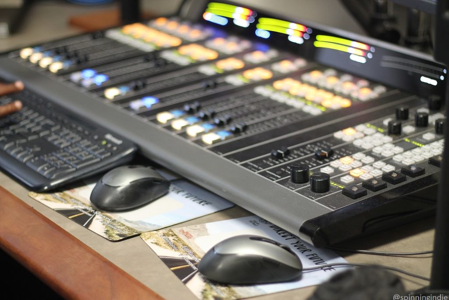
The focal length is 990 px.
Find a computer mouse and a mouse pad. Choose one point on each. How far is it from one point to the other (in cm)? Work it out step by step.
Computer mouse: at (249, 262), depth ≈ 105.8 cm
Mouse pad: at (136, 219), depth ≈ 122.3 cm
Difference across the image ≈ 14.0 cm
Depth difference = 122.3 − 105.8 = 16.5 cm
Distance = √(difference across the image² + depth difference²) = √(14.0² + 16.5²) = 21.6 cm
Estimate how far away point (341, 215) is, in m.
1.122
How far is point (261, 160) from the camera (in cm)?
126.3
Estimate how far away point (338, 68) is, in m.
1.551
